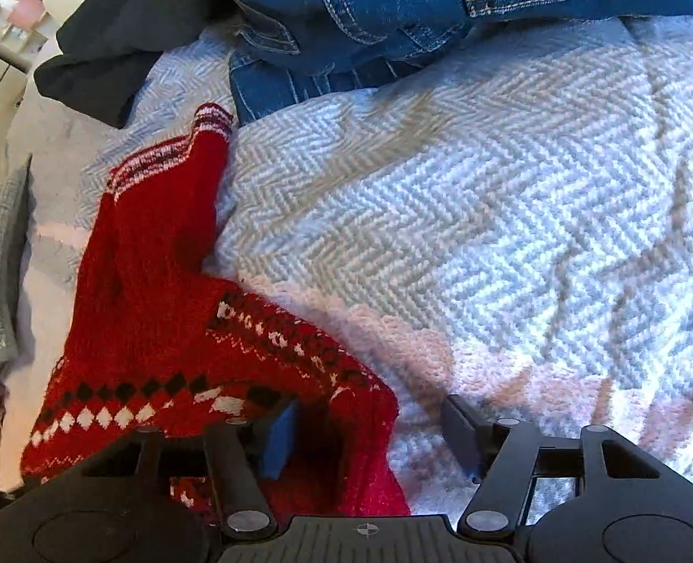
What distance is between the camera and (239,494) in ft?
0.211

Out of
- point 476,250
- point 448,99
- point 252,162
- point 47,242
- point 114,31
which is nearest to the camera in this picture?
point 476,250

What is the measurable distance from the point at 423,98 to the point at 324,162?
0.219 ft

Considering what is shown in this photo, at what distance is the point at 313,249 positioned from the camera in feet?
0.671

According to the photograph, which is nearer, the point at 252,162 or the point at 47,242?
the point at 252,162

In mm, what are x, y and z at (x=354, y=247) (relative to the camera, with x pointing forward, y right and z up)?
(191, 4, 16)

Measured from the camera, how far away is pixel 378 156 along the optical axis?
0.683 feet

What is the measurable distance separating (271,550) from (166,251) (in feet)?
0.718

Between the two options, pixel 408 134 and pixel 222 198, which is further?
pixel 222 198

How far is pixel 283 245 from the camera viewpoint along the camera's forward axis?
8.52 inches

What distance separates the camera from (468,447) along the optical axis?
0.327ft

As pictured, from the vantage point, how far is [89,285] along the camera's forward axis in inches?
9.32

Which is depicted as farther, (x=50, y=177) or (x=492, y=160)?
(x=50, y=177)

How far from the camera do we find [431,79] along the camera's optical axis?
205 millimetres

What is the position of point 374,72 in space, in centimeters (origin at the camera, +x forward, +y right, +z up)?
(22.0, 1.6, 12.5)

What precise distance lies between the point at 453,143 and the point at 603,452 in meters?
0.151

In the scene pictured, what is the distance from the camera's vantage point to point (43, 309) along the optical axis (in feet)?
1.244

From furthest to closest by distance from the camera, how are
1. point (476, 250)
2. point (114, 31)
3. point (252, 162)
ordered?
point (114, 31)
point (252, 162)
point (476, 250)

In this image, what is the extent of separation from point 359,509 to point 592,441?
0.093 metres

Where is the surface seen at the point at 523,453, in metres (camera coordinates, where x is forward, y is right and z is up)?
(0.075, 0.037, -0.036)

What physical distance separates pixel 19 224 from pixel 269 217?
0.550m

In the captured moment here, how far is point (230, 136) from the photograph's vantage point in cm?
26.8

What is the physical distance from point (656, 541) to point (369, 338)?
0.143m
